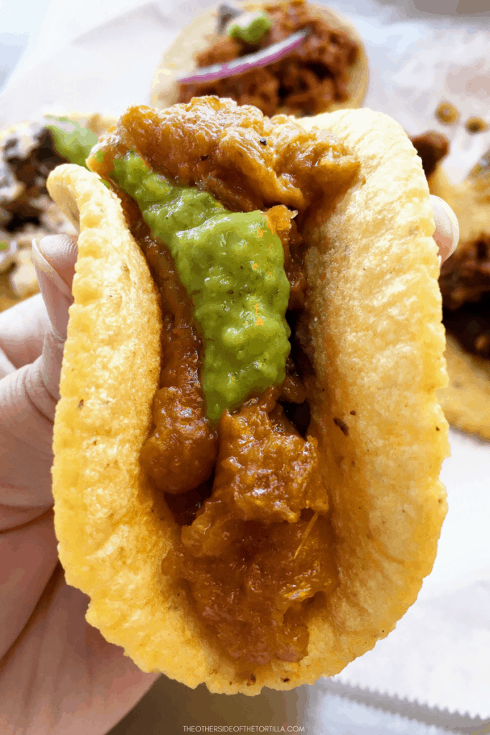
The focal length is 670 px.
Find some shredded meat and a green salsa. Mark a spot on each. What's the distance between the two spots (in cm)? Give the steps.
Shredded meat: at (265, 438), depth ≈ 11.0 cm
Green salsa: at (219, 283), depth ≈ 11.1 cm
Offset in the image plane ≈ 2.7 cm
Depth offset = 11.1 − 11.0 = 0.1 cm
Total distance = √(offset in the image plane² + depth offset²) = √(2.7² + 0.1²) = 2.7 cm
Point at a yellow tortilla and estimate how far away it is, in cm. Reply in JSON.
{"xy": [348, 396], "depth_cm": 11.0}
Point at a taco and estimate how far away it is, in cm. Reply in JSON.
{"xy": [246, 415], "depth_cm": 11.0}
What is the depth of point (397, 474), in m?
0.101
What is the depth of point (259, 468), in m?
0.107
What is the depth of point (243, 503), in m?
0.105
